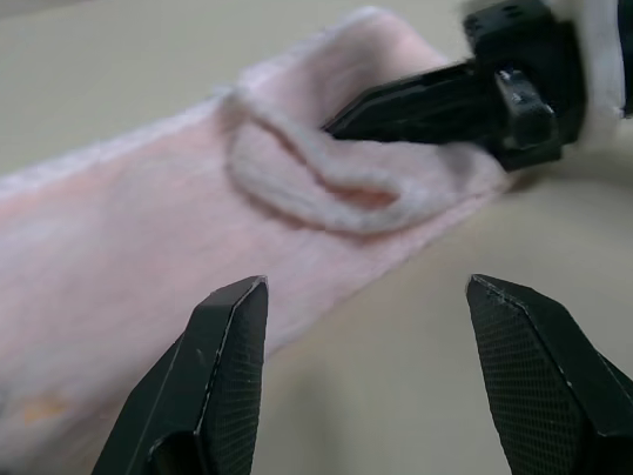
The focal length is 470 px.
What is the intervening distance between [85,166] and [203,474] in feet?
0.544

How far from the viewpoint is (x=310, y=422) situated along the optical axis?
0.398 ft

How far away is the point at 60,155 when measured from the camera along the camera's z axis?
20.9 cm

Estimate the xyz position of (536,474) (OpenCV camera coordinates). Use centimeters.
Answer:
(3.5, 3.7, 7.1)

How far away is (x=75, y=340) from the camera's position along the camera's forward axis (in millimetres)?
139

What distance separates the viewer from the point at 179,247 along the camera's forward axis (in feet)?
0.541

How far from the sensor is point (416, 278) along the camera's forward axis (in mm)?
159

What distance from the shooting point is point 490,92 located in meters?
0.187

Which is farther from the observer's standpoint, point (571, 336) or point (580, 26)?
point (580, 26)

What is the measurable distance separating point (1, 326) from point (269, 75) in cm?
14.6

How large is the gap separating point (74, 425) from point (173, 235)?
0.229 feet

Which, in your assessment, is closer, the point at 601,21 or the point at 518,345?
the point at 518,345

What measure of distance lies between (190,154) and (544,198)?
0.148m

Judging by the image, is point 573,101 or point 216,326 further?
point 573,101

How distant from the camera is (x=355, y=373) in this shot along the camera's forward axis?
0.439 ft

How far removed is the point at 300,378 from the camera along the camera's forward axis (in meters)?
0.132

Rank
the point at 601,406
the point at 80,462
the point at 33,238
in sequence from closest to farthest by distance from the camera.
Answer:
the point at 601,406 < the point at 80,462 < the point at 33,238

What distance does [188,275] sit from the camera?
15.7 centimetres

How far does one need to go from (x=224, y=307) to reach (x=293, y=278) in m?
0.080

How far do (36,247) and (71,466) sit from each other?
8.0 cm

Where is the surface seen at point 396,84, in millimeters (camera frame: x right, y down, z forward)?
(35, -67, 203)

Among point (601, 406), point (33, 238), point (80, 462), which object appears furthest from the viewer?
point (33, 238)

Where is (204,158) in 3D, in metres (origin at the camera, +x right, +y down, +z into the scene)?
(-0.047, -0.033, 0.198)
